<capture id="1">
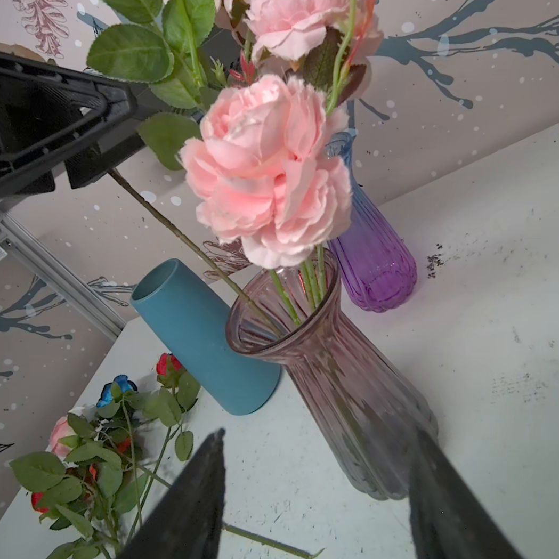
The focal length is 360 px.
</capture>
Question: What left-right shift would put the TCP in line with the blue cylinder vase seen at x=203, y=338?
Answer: Left 13.5 cm

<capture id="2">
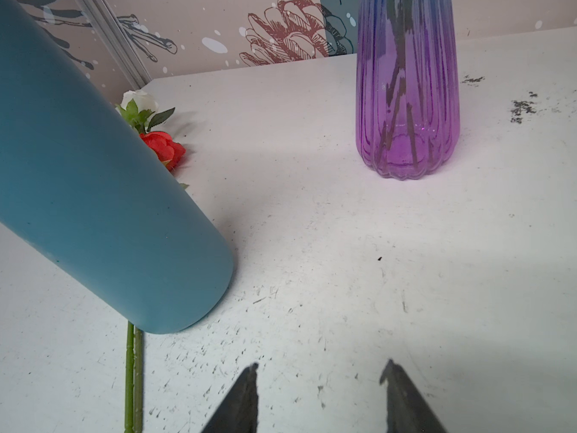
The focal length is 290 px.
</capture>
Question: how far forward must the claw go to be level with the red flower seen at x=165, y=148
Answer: 33.4 cm

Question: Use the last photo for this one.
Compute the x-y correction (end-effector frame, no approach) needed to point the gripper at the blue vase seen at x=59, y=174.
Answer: Left 13.6 cm, up 3.7 cm

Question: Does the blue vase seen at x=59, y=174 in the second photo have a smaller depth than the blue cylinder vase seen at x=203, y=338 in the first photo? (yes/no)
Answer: Yes

